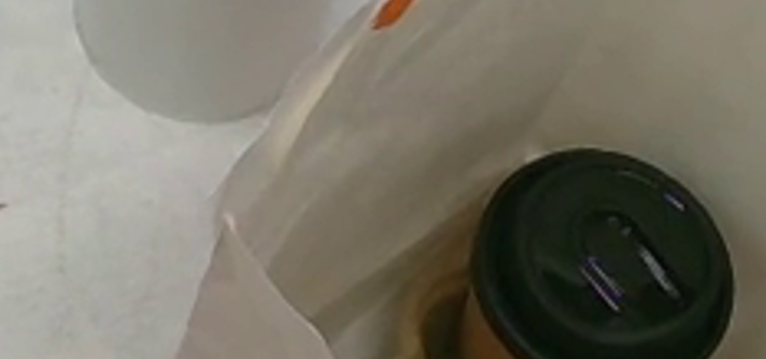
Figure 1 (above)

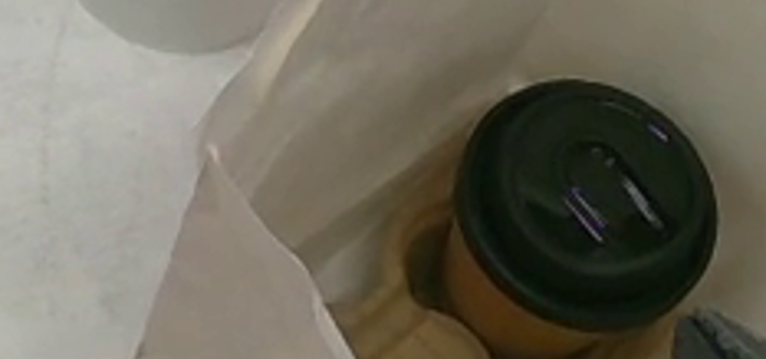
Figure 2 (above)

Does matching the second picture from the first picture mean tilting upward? no
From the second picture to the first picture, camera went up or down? up
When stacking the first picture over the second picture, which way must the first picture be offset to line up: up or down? up
